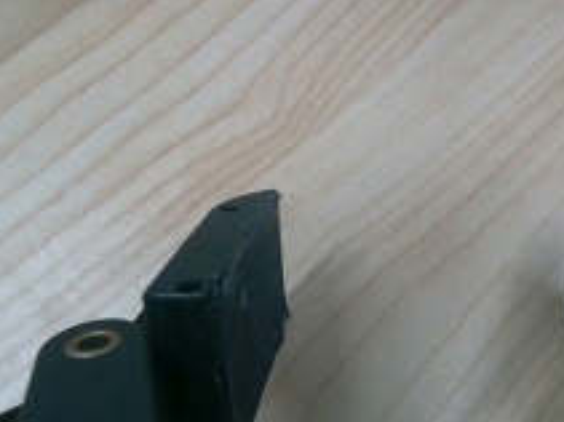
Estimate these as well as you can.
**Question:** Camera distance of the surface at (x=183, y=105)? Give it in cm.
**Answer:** 13.7 centimetres.

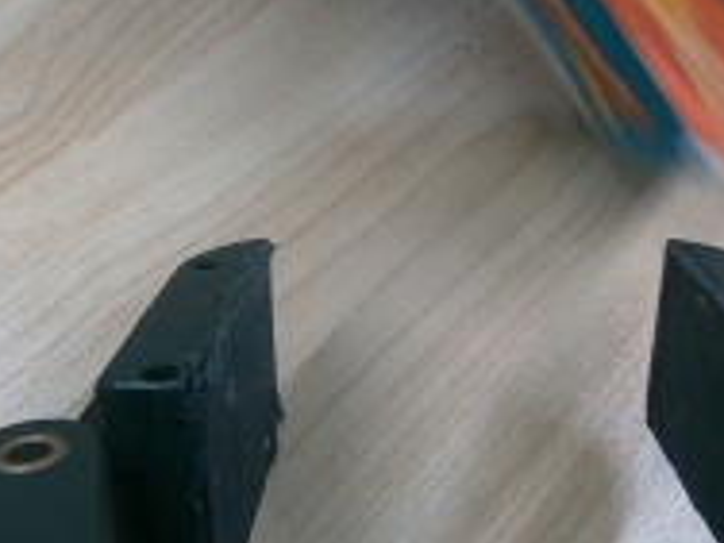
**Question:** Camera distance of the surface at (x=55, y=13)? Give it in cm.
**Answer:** 14.4 centimetres.

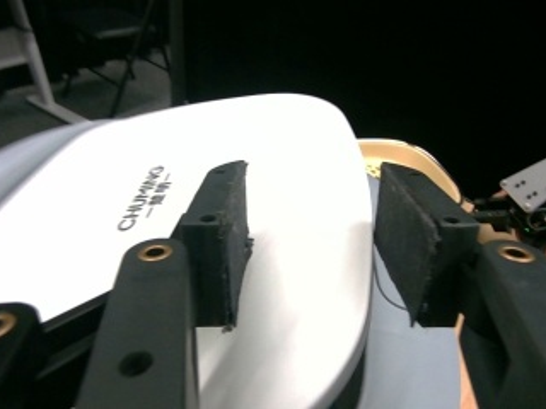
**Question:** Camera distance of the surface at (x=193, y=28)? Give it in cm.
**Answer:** 141.5 centimetres.

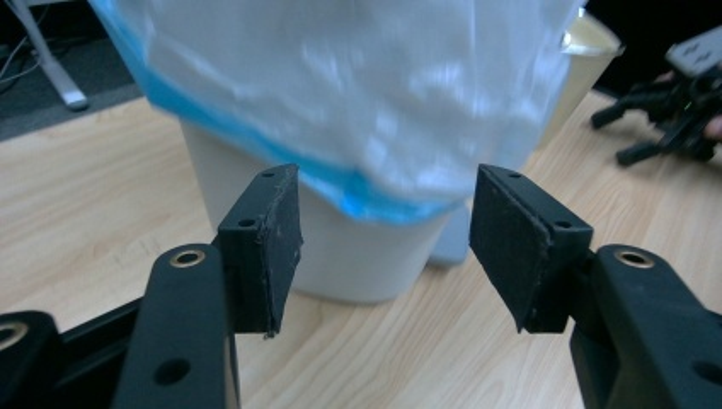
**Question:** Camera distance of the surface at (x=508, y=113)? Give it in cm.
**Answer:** 16.4 centimetres.

